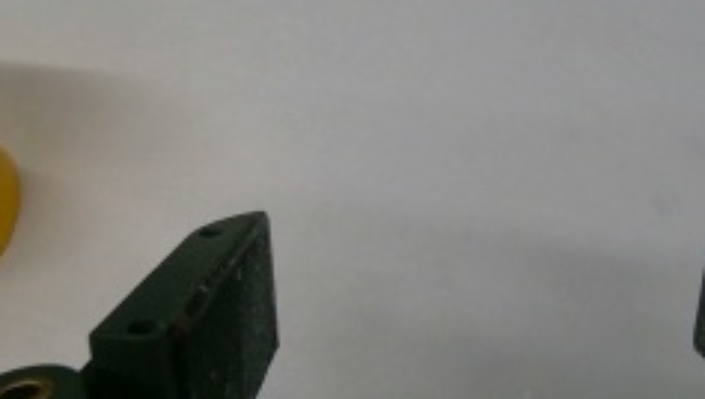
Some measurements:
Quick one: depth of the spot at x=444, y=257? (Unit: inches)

About 6.2 in.

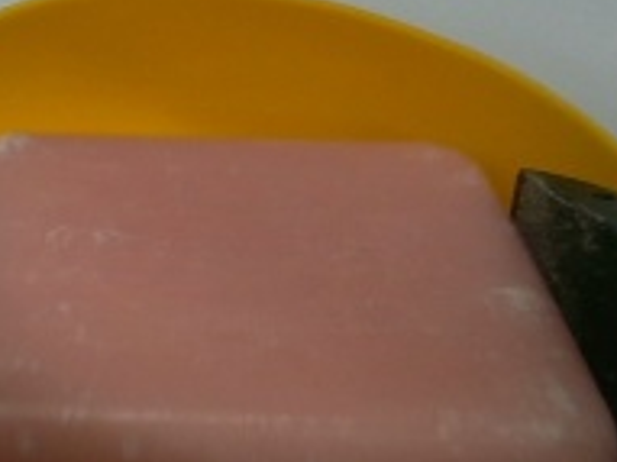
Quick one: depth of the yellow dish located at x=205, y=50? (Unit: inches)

About 4.8 in.

